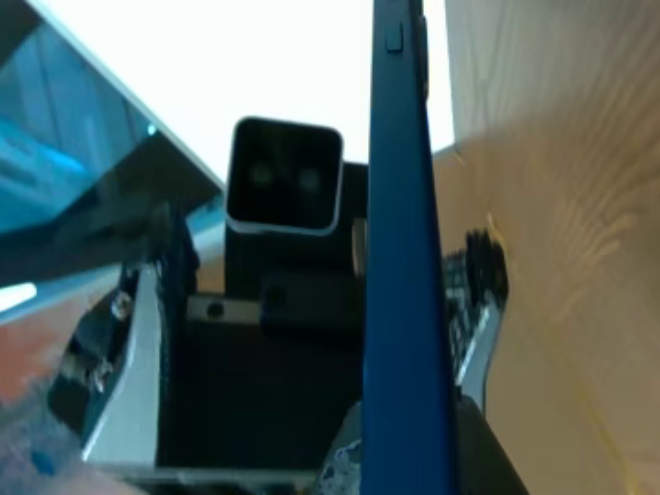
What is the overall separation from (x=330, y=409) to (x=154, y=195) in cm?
85.2

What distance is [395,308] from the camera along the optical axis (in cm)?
7.5

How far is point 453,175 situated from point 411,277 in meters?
0.940

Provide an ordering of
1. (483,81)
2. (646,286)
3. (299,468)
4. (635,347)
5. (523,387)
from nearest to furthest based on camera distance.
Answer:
(299,468) → (646,286) → (635,347) → (483,81) → (523,387)

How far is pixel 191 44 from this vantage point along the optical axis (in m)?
0.596

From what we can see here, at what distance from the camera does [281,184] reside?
8.87 inches

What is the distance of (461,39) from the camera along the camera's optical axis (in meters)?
0.668

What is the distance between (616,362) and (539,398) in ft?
0.876

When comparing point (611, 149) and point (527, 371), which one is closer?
point (611, 149)

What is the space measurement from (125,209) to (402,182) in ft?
3.275

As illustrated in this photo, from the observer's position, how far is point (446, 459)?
62 millimetres

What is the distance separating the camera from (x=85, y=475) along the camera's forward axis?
0.946 m

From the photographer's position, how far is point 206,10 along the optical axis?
1.845ft

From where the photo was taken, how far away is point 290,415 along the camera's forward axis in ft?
0.609

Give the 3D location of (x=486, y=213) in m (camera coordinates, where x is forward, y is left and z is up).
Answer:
(0.958, -0.260, 0.056)

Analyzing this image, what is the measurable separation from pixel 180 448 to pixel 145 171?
2.671 feet

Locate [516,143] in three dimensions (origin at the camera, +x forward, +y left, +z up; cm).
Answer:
(62.7, -20.3, 11.3)

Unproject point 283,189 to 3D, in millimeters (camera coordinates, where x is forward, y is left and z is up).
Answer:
(225, 17, 22)

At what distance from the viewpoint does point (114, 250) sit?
1046 millimetres

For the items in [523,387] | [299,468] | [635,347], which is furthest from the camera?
[523,387]

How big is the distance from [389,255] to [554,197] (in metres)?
0.543

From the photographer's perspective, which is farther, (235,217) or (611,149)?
(611,149)

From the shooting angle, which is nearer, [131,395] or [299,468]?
[131,395]
